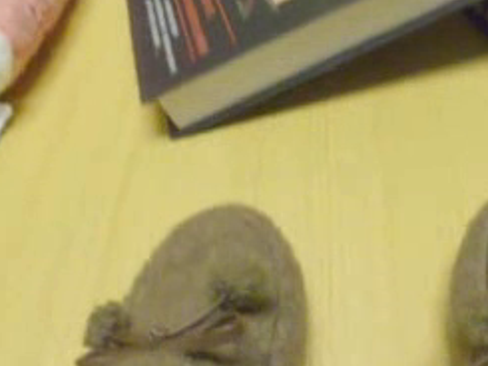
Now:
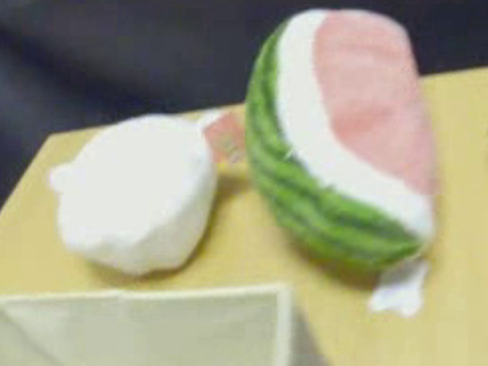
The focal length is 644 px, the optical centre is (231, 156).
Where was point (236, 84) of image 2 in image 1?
out of view
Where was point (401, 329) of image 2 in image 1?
out of view
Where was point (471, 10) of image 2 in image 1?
out of view
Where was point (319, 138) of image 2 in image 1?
out of view
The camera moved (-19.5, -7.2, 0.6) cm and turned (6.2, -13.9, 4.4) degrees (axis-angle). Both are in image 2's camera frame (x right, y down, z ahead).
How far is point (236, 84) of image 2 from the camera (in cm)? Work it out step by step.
Match in image 1: out of view, so can't triangulate
Depth ≈ 82.3 cm
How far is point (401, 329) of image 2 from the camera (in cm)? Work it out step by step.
Match in image 1: out of view, so can't triangulate
Depth ≈ 42.9 cm
